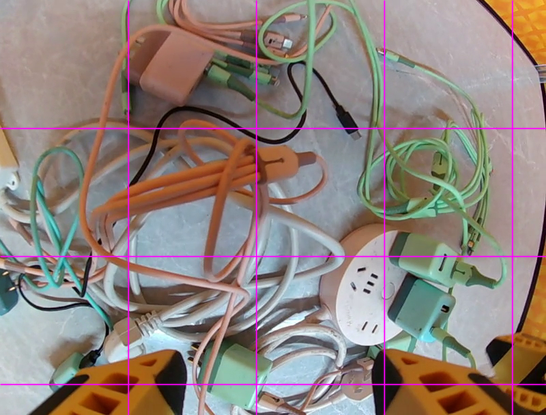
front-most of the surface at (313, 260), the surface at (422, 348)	the surface at (313, 260)
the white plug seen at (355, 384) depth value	9 inches
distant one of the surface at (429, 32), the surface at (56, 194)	the surface at (429, 32)
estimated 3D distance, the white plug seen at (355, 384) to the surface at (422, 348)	5 inches
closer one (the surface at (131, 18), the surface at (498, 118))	the surface at (131, 18)
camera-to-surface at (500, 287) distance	13 inches
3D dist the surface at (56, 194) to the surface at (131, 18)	5 inches
